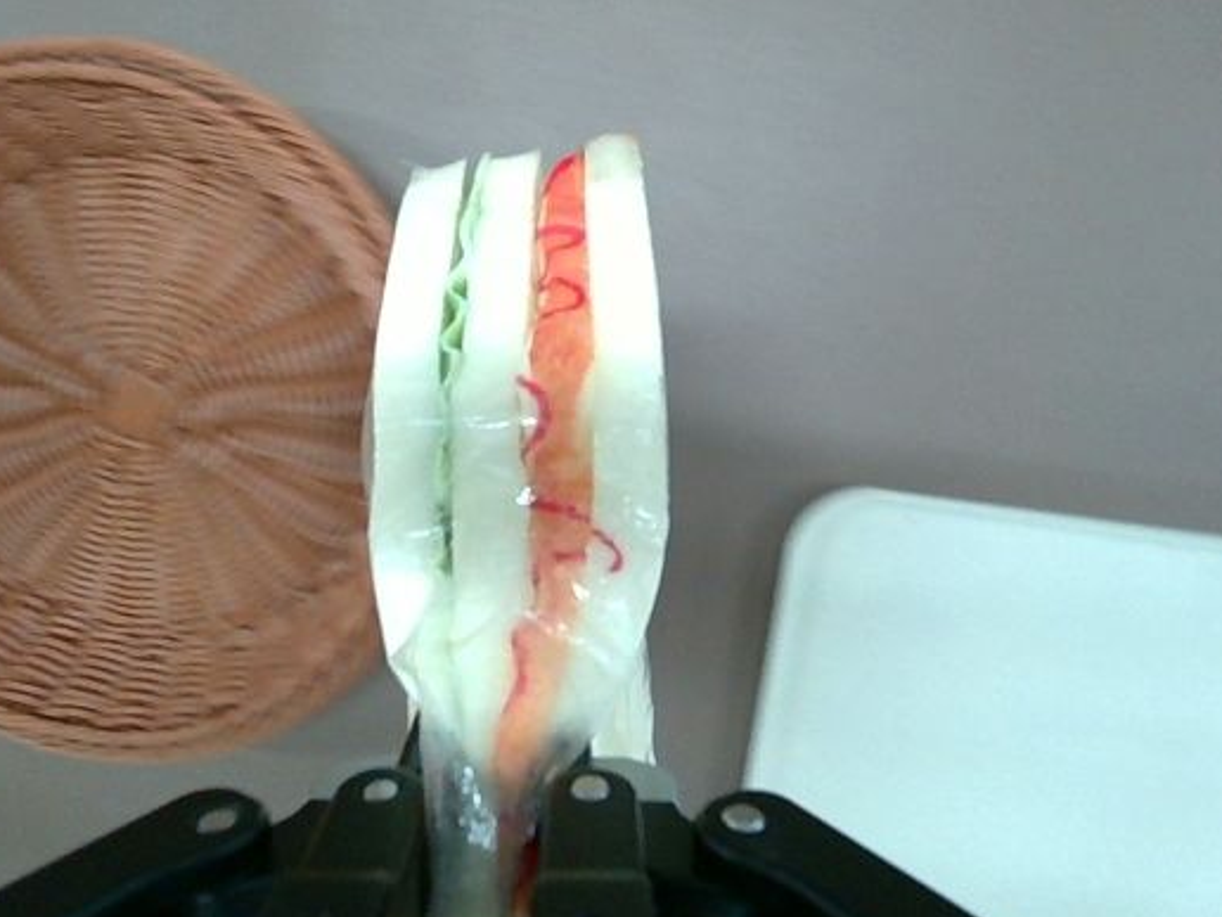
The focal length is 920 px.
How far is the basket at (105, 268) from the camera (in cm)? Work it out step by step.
True size ~ 29.2 cm
Edge pixels: (104, 41), (104, 757)
Size in the image = 757 - 41 = 716 px
Depth = focal length * true size / size in the image = 920 * 29.2 / 716 = 37.5 cm
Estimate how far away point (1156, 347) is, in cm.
39.1
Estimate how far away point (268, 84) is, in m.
0.393
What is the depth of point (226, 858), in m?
0.103
